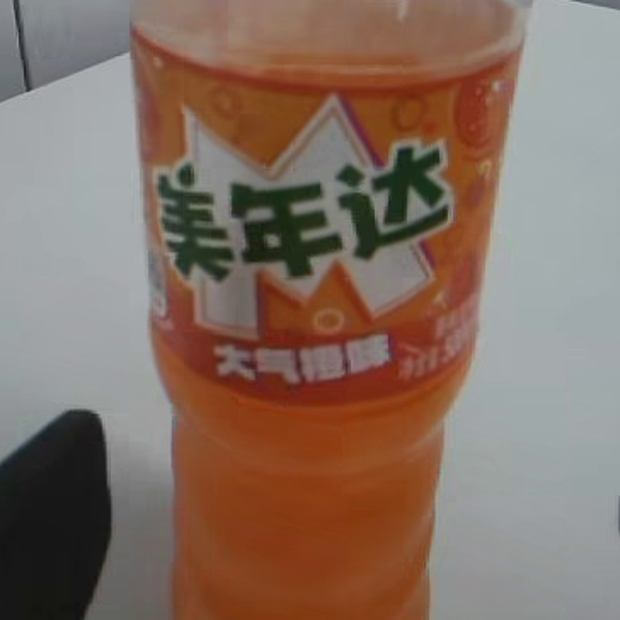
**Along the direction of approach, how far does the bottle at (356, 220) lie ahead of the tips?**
Approximately 11 millimeters.

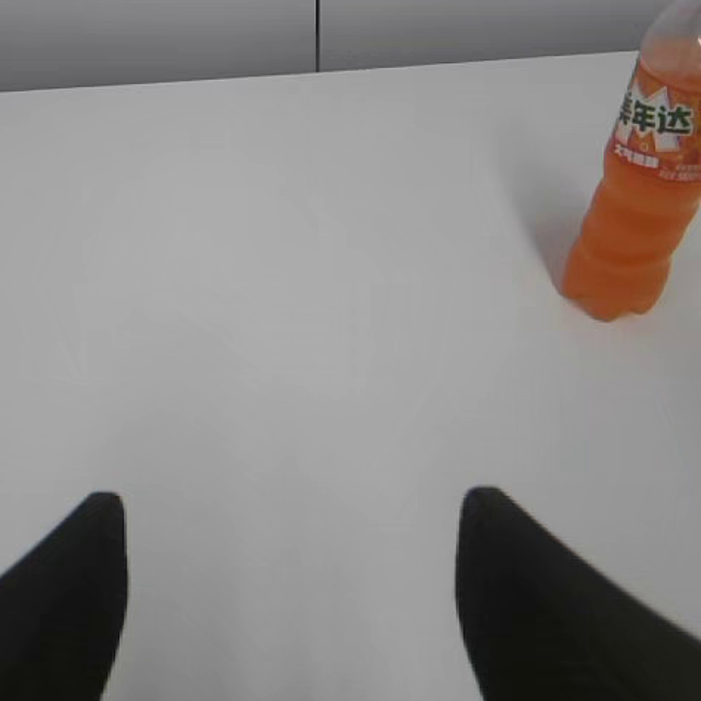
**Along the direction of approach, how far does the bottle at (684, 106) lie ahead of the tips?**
Approximately 289 millimeters.

